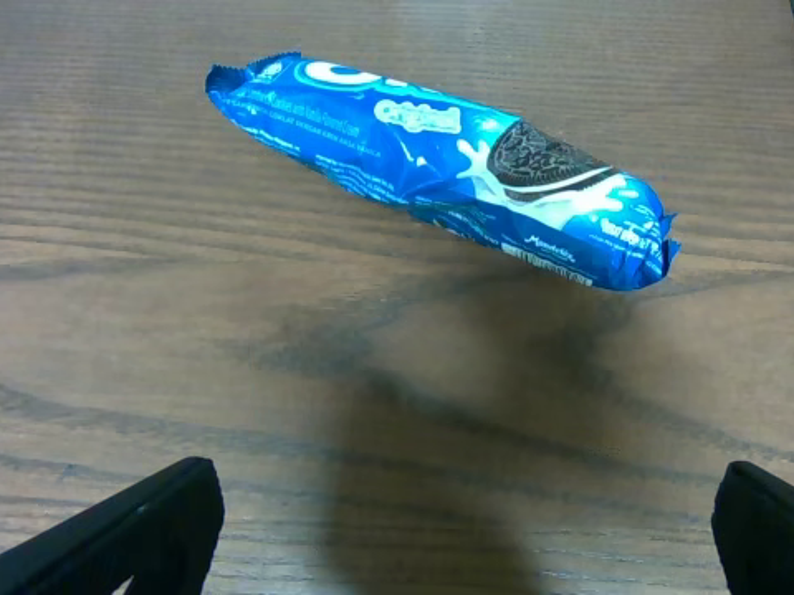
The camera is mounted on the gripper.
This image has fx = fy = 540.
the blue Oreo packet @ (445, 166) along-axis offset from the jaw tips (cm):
12.3
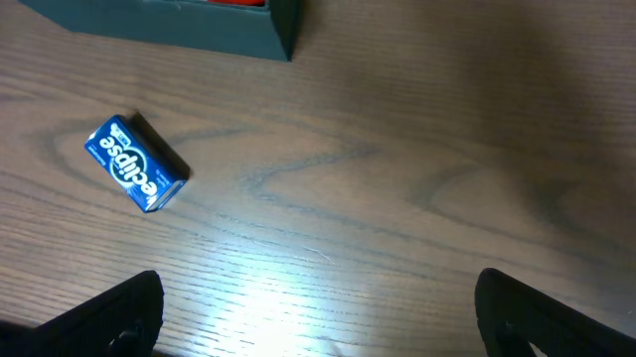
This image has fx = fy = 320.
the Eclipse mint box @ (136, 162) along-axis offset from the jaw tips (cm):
16.1
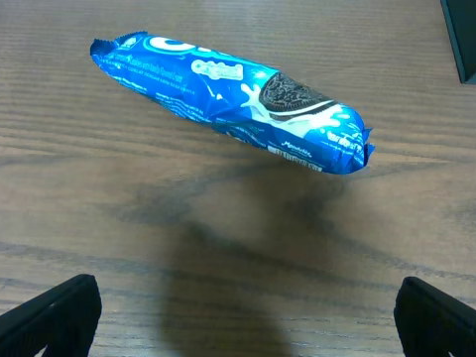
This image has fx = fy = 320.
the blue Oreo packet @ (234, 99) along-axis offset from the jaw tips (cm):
12.3
